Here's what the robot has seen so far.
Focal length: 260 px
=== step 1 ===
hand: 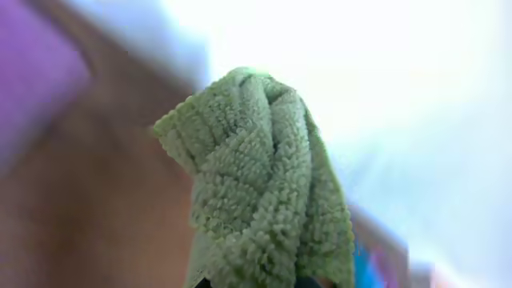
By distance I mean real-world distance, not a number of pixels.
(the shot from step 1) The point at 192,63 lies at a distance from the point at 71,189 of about 21 centimeters.
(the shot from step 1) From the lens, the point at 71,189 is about 25 centimeters away.
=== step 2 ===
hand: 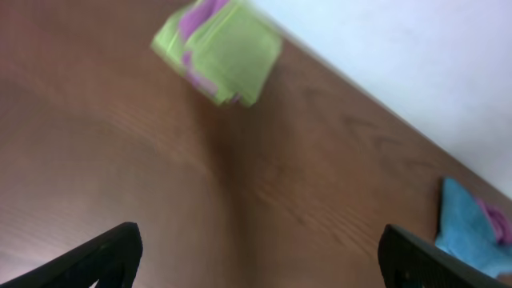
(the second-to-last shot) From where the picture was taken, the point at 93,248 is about 25 centimeters away.
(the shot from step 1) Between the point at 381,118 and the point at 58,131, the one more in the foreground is the point at 58,131.
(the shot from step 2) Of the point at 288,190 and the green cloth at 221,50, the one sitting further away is the point at 288,190.
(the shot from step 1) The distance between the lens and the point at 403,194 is 61 centimeters.
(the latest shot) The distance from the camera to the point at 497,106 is 56 centimeters.
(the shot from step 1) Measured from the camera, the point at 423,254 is 87 centimeters away.
